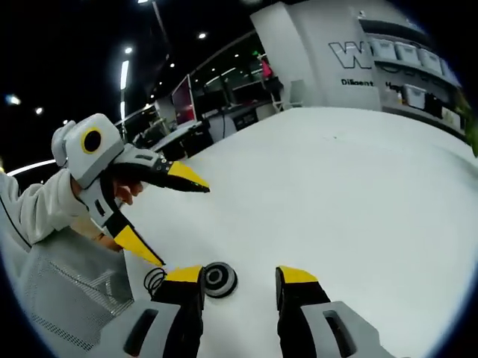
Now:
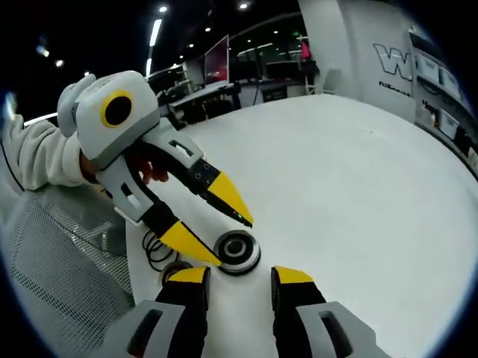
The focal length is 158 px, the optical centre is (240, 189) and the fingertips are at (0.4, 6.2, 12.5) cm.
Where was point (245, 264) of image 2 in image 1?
[224, 288]
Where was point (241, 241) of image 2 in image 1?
[218, 270]
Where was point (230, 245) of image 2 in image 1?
[210, 275]
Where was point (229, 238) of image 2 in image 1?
[209, 269]
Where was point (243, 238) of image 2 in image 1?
[220, 268]
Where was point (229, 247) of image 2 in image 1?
[210, 277]
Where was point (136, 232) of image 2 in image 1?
[136, 271]
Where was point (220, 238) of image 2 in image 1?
[203, 270]
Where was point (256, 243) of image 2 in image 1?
[231, 271]
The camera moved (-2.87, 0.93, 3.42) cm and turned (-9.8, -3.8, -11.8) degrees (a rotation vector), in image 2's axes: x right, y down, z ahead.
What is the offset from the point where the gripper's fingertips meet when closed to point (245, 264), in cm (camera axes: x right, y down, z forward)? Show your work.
Same point in image 1: (224, 288)
Lens distortion: too large to triangulate
Depth ≈ 11.9 cm
Right of the camera ≈ 0.4 cm
Down from the camera ≈ 6.1 cm
From the fingertips = (right, down, depth) − fingertips = (0.4, 6.1, 11.9) − (0.4, 6.2, 12.5) = (0.0, -0.1, -0.6) cm
Between the fingers? yes
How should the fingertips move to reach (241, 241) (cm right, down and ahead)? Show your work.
Same point in image 1: (218, 270)
Lens distortion: too large to triangulate
Depth ≈ 13.4 cm
Right of the camera ≈ 0.1 cm
Down from the camera ≈ 4.6 cm
From the fingertips = (right, down, depth) − fingertips = (0.1, 4.6, 13.4) − (0.4, 6.2, 12.5) = (-0.3, -1.6, 0.9) cm
Between the fingers? maybe
